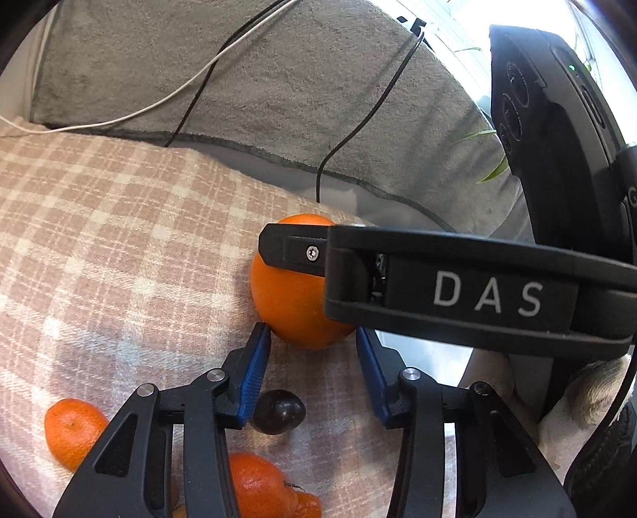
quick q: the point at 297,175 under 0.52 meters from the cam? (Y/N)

Y.

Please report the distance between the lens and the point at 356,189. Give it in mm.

276 millimeters.

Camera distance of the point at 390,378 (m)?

0.075 meters.

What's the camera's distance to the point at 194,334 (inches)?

4.6 inches.

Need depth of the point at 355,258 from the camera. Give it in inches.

2.0 inches.

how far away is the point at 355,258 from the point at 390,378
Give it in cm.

5.0 centimeters.

